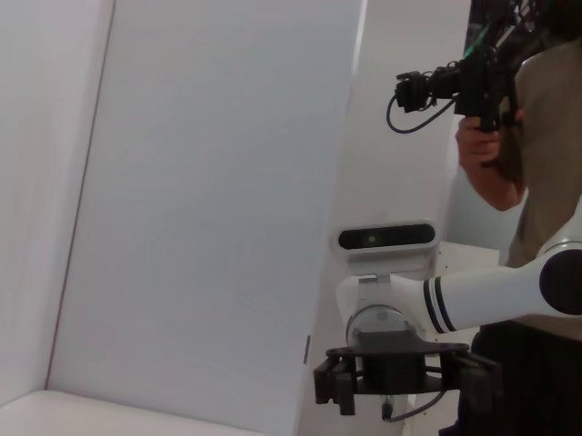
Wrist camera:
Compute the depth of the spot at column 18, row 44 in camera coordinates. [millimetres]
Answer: 655mm
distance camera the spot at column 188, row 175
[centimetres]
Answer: 82.8cm
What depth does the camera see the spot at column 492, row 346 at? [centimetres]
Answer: 102.2cm
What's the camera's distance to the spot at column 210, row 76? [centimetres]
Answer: 83.8cm
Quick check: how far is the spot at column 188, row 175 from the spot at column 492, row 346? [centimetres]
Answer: 63.3cm
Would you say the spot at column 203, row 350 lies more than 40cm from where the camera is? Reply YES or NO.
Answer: YES
